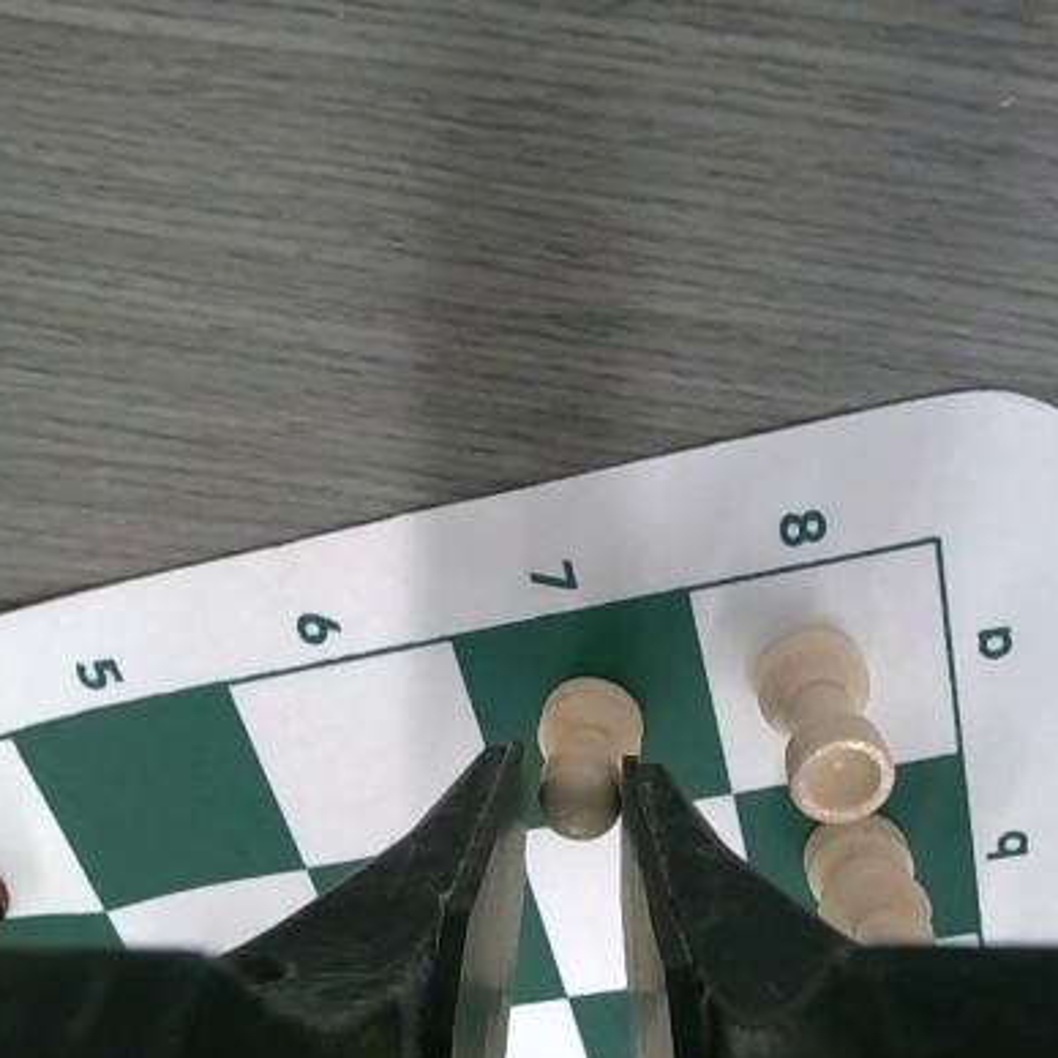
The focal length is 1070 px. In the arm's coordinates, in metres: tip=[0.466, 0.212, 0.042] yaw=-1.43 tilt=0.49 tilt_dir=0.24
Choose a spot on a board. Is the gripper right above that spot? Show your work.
Board: at (175, 751)
Spot straight below the gripper: (567, 781)
Error right in the picture ≈ -0.066 m
Error up in the picture ≈ -0.009 m, ignoring height (the point only appears above the landing spot because of the viewpoint)
Picture right, in the arm's axes = (cos(yaw), sin(yaw)) = (cos(-1.43), sin(-1.43)) = (0.140, -0.990)
Picture up, in the arm's axes = (-sin(yaw), cos(yaw)) = (0.990, 0.140)
Move = error right × picture right + error up × picture up = -0.066 × (0.140, -0.990) + (-0.009) × (0.990, 0.140) = (-0.018, 0.064) m
Target = tip + move = (0.466, 0.212) + (-0.018, 0.064) = (0.448, 0.276) m
Distance to move = √((-0.018)² + 0.064²) = 0.066 m
Lined up (within 0.02 m)? 0.066 ≥ 0.02, so no
